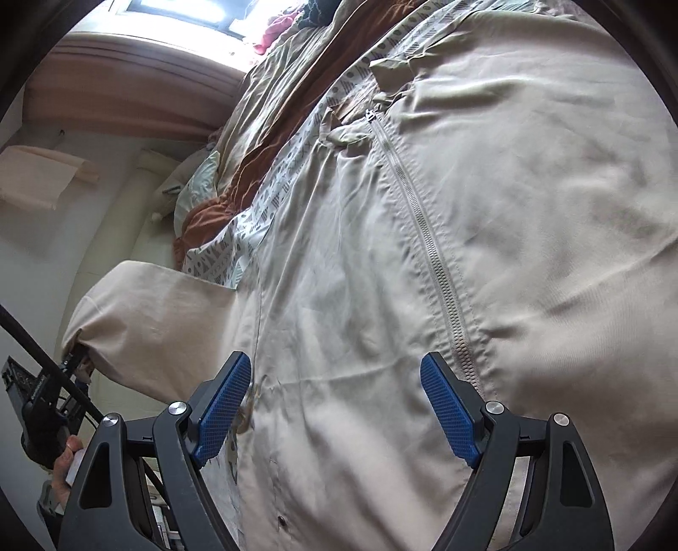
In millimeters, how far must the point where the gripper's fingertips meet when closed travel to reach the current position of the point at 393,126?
220

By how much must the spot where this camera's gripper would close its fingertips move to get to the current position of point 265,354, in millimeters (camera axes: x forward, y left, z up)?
(176, 83, -41)

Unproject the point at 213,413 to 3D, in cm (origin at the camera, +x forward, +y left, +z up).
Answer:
(7.6, 4.0, -4.1)

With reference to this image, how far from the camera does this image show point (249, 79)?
904 mm

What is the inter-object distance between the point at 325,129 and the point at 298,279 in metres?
0.218

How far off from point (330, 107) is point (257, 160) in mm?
311

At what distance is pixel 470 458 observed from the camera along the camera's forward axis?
0.061m

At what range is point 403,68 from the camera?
0.228m

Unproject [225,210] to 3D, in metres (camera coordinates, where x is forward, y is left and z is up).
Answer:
(0.743, 0.325, 0.233)

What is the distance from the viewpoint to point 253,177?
24.64 inches

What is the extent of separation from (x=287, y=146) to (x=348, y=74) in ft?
0.651

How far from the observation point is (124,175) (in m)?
1.128

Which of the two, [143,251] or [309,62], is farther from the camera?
[143,251]

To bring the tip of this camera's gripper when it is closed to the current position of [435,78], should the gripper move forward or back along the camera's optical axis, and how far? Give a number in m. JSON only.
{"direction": "forward", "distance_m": 0.060}

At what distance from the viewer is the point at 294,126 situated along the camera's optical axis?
1.696ft

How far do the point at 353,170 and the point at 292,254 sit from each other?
12.6 cm

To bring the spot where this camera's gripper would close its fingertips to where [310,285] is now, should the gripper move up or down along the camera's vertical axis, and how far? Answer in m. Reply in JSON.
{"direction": "up", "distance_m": 0.040}

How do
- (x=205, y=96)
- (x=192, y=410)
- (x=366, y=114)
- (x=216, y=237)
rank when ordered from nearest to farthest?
(x=192, y=410), (x=366, y=114), (x=216, y=237), (x=205, y=96)

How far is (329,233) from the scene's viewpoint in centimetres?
26.8

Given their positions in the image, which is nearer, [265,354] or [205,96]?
[265,354]

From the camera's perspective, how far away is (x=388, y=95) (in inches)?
9.87

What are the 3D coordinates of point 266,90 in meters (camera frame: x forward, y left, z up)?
(0.776, 0.250, 0.724)

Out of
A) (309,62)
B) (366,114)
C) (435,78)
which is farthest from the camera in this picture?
(309,62)

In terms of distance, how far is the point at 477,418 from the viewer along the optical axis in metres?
0.068

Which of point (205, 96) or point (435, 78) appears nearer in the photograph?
point (435, 78)

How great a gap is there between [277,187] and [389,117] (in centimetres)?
29.4
